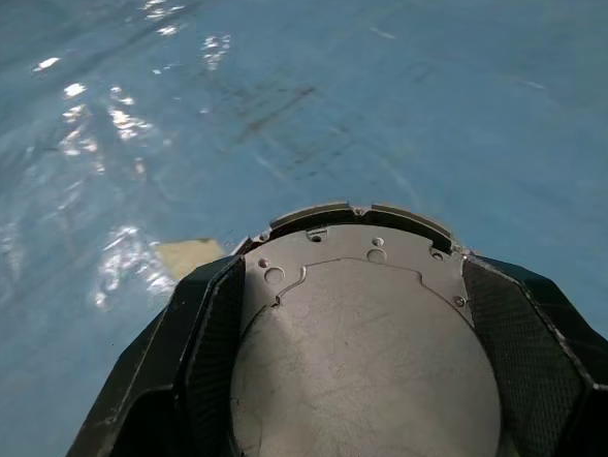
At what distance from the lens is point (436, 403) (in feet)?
0.253

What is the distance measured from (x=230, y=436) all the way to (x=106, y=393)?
2.6 centimetres

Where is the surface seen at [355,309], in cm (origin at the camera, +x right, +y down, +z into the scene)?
(1.2, 1.8, 9.1)

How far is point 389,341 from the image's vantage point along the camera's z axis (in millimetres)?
86

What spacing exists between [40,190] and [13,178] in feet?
0.109

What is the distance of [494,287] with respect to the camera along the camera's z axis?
85 mm

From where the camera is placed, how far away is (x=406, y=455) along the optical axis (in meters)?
0.072

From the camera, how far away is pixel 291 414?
7.7cm

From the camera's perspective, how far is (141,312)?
0.177 meters

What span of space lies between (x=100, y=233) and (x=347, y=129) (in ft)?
0.461

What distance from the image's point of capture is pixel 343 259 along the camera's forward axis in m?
0.101

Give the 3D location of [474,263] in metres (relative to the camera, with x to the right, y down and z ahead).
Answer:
(0.040, 0.008, 0.095)

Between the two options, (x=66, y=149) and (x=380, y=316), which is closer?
(x=380, y=316)

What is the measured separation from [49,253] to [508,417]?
0.729 ft

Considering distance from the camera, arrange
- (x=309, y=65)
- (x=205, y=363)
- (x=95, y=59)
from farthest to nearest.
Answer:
1. (x=95, y=59)
2. (x=309, y=65)
3. (x=205, y=363)

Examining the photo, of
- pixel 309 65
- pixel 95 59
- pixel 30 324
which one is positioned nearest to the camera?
pixel 30 324

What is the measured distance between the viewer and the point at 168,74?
30.0 cm

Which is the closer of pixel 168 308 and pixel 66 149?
pixel 168 308

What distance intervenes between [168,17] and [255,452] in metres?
0.388

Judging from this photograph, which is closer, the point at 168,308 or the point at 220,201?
the point at 168,308

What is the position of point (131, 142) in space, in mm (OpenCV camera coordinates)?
(-109, -55, 259)

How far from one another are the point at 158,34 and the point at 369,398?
36.2cm

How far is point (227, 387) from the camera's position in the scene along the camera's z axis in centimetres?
8.1
